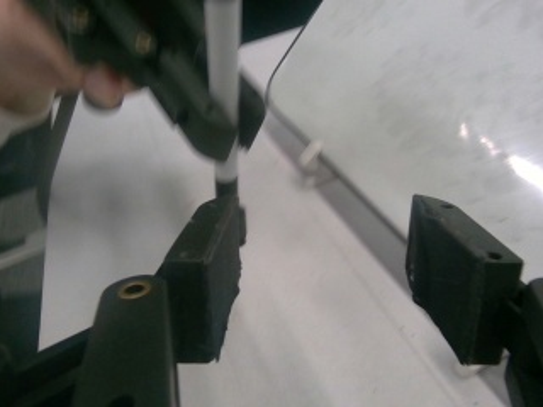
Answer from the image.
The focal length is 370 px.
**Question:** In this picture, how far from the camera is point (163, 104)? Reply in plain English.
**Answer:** Approximately 14.5 centimeters.

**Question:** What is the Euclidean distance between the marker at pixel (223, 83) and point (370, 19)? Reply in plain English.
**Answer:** ~20.6 centimeters

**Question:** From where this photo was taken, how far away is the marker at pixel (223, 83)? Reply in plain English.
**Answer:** About 12.8 centimeters from the camera.

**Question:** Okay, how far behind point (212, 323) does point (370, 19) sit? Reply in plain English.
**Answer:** 20.5 centimeters.

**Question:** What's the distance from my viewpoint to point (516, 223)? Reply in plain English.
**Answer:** 17.1 centimeters, roughly.

